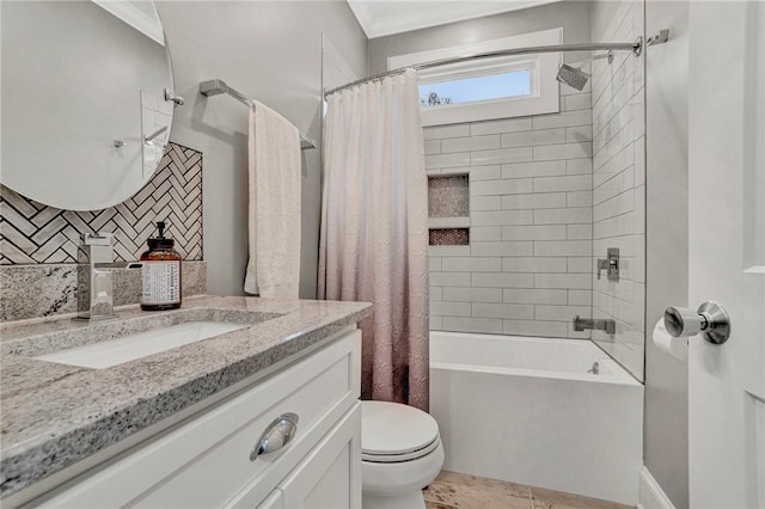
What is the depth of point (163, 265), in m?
0.909
